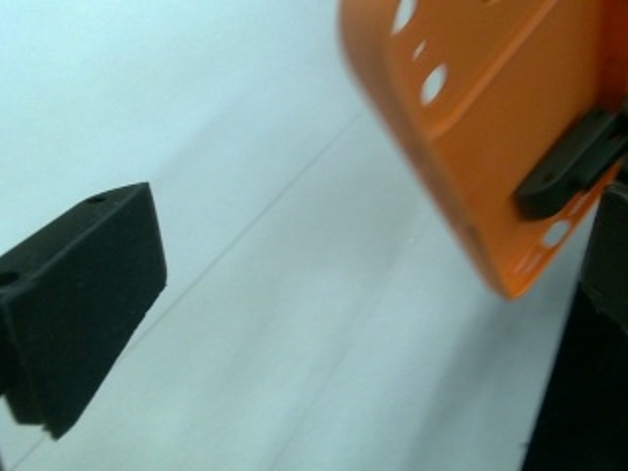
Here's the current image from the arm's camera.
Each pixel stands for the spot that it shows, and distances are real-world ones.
Please compute the straight-line distance between pixel <210, 214> and pixel <261, 385>. Reply in plain English.
=> The direct distance between pixel <210, 214> and pixel <261, 385> works out to 11.0 cm.
Camera-to-pixel <205, 289> range? Reply in plain English.
=> Seen from the camera, pixel <205, 289> lies at a depth of 24.5 cm.
Compute the depth difference, pixel <210, 214> minus pixel <507, 26>. Reply in plain English.
=> The additional distance from the camera to pixel <210, 214>, beyond pixel <507, 26>, is 17.4 cm.
Depth of pixel <434, 281> minus depth of pixel <261, 385>? Reply in plain English.
=> Pixel <434, 281> is farther from the camera than pixel <261, 385> by 4.7 cm.
Which of these is closer to the viewer: pixel <389, 273> or pixel <352, 106>? Reply in plain English.
=> Of pixel <389, 273> and pixel <352, 106>, the camera is closer to pixel <389, 273>.
